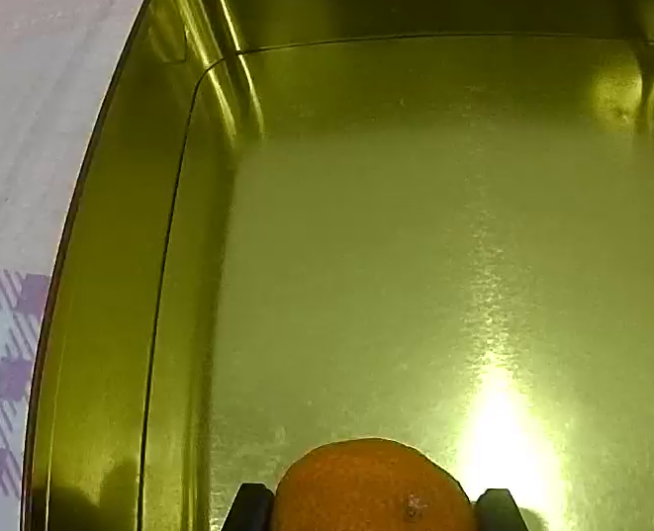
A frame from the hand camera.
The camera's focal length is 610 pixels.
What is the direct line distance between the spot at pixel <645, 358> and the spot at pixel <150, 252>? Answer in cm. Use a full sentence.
The actual distance between the spot at pixel <645, 358> and the spot at pixel <150, 252> is close to 12.8 cm.
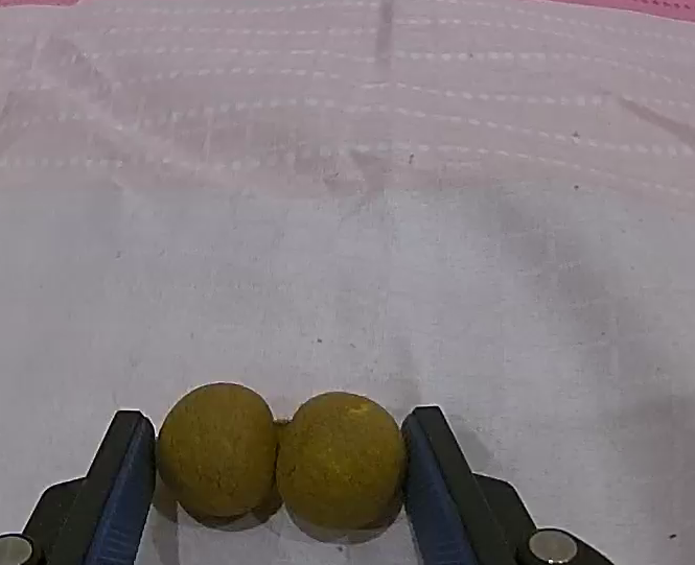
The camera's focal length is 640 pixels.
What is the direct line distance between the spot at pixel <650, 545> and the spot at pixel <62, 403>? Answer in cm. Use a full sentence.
The actual distance between the spot at pixel <650, 545> and the spot at pixel <62, 403> is close to 13.0 cm.
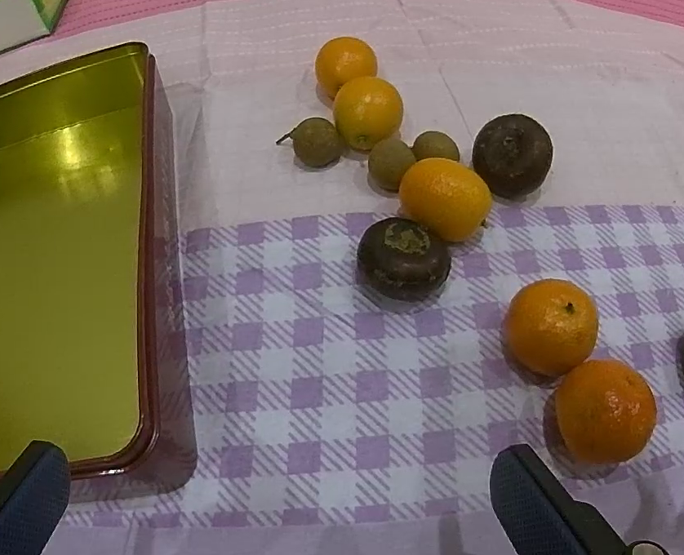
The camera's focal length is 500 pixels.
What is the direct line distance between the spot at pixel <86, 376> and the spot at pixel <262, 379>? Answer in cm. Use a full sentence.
The actual distance between the spot at pixel <86, 376> and the spot at pixel <262, 379> is close to 7.7 cm.
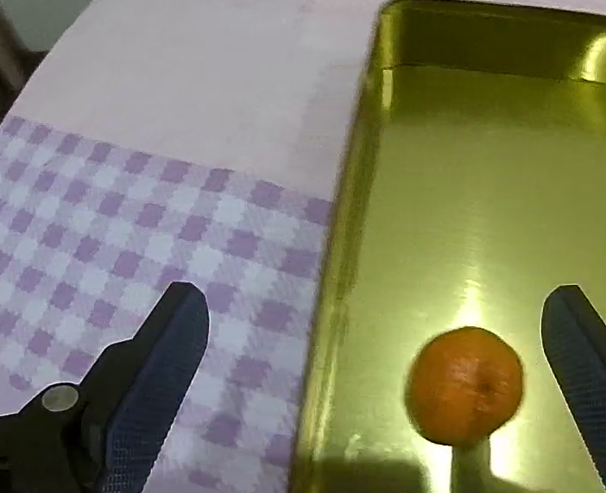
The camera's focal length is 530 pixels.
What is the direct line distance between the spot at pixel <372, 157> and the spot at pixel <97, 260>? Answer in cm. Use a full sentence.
The actual distance between the spot at pixel <372, 157> and the spot at pixel <97, 260> is close to 14.1 cm.
